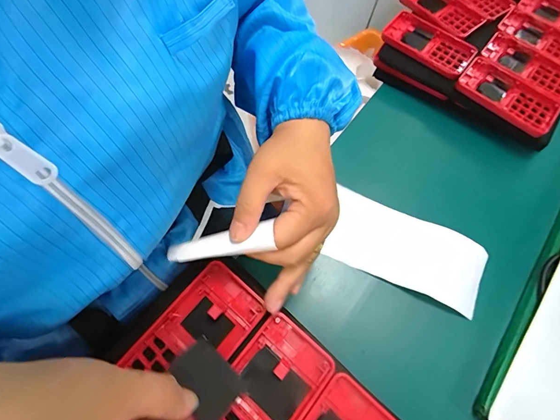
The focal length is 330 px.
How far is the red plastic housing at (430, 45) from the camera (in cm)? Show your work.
Endpoints: (389, 22), (467, 66)
Physical span ≈ 12.7 cm
Span in the image = √((467 − 389)² + (66 − 22)²) = 90 px
Distance = focal length × physical span ÷ span in the image = 330 × 12.7 ÷ 90 = 46.6 cm
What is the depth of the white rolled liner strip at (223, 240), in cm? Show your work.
Endpoints: (167, 256), (274, 235)
Physical span ≈ 7.9 cm
Span in the image = √((274 − 167)² + (256 − 235)²) = 109 px
Distance = focal length × physical span ÷ span in the image = 330 × 7.9 ÷ 109 = 23.9 cm
